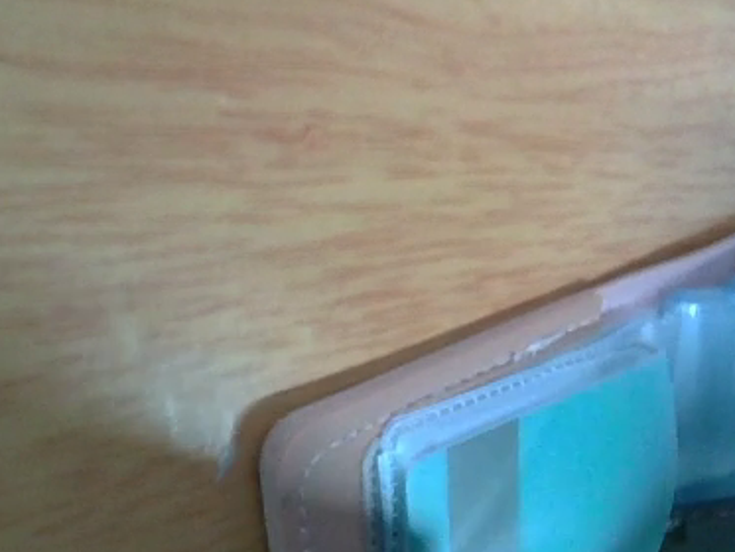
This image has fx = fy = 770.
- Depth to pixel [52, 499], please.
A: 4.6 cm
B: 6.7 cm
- B
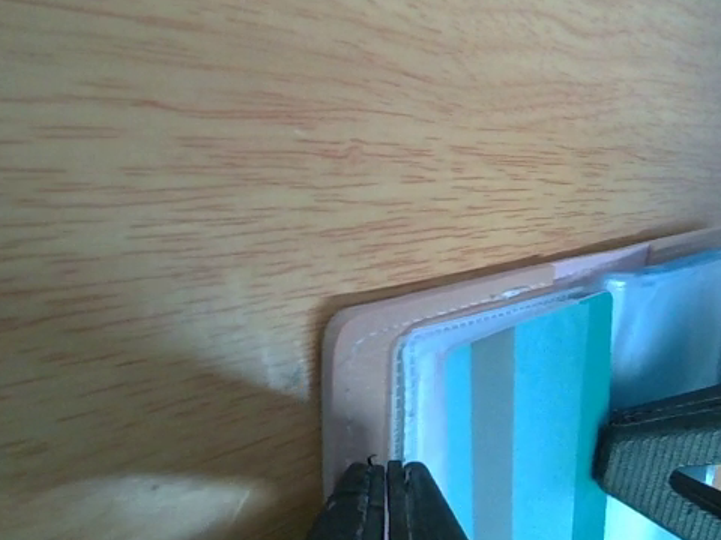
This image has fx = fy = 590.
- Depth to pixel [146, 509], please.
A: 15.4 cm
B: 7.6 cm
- B
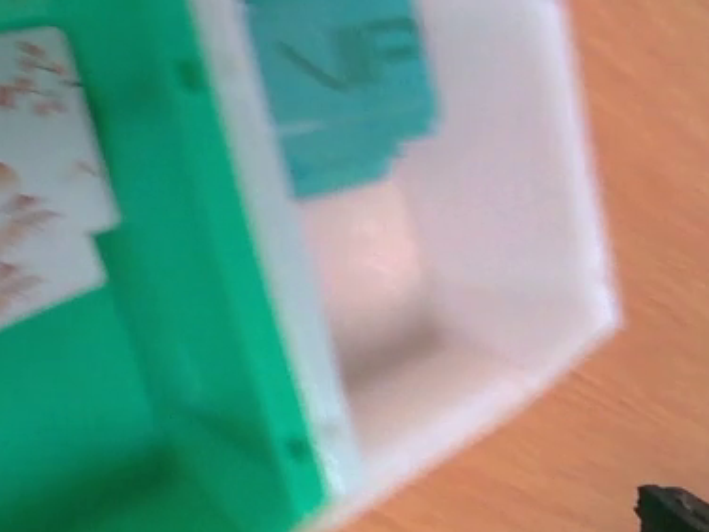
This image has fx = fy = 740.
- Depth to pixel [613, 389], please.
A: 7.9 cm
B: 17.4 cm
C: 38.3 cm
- C
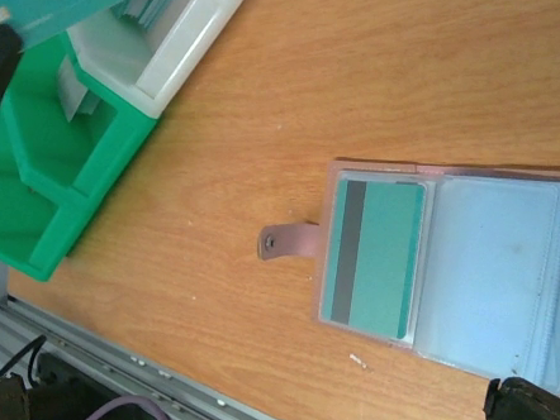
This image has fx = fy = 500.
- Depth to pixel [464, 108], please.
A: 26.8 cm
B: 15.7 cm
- A
